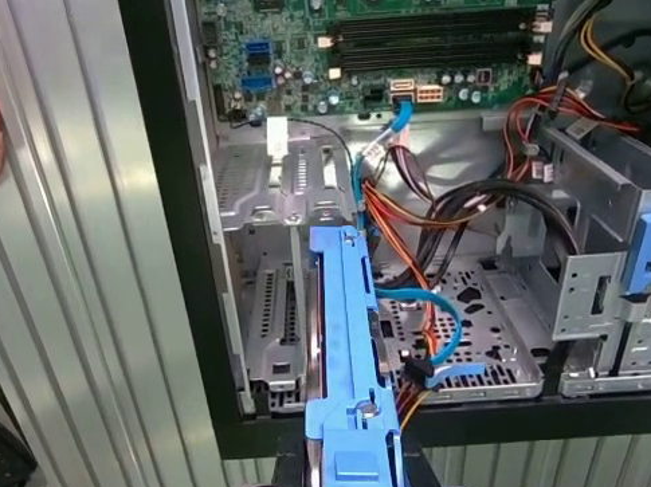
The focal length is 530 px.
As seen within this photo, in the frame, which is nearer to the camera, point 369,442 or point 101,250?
point 369,442

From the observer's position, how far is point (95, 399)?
1.849 feet

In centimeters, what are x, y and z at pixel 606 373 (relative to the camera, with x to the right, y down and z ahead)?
(18.3, 8.5, 34.7)

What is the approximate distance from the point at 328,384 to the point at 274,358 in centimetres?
21.0

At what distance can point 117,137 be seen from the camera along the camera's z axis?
1.400ft

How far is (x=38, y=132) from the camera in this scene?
0.421 meters

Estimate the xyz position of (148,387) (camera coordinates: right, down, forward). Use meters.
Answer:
(-0.190, 0.154, 0.561)

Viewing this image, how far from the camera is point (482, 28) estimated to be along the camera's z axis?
1.232 ft

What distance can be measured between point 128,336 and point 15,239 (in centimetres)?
13.9

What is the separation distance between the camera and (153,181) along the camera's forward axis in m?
0.448

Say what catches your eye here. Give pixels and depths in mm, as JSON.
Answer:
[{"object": "slats", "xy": [61, 262], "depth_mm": 479}]

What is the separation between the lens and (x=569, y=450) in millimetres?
621

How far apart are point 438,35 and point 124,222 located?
0.986ft

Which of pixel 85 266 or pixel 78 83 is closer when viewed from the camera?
pixel 78 83

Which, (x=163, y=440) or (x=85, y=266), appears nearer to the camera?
(x=85, y=266)

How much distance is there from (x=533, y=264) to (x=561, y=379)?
0.389 feet

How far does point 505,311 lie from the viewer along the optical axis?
413 mm

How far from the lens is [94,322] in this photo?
1.688ft
